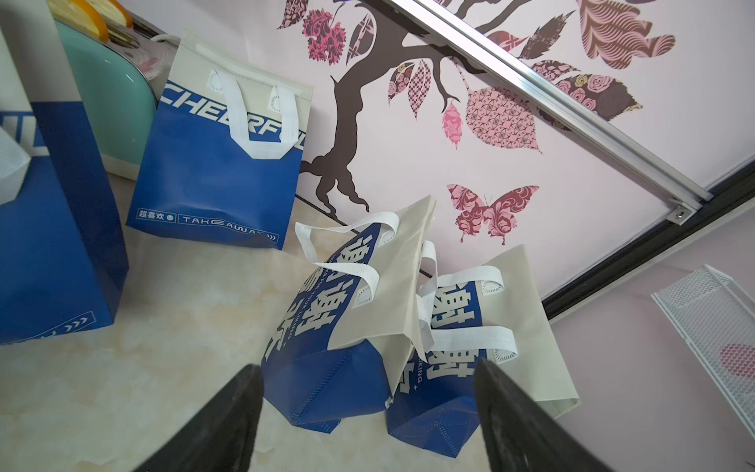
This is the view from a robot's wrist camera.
Whether the takeout bag located at (72,230) is to the gripper's right. Answer: No.
what's the forward distance to the white handle strap located at (363,271) from the fingertips along the gripper's axis
Measure in cm. Answer in a sentence. Answer: Ignoring sideways offset, the white handle strap located at (363,271) is ahead of the fingertips along the tool axis by 14 cm.
How far does the camera sit from the takeout bag located at (72,230) (cm)? Answer in a sentence. Answer: The takeout bag located at (72,230) appears at a camera distance of 20 cm.
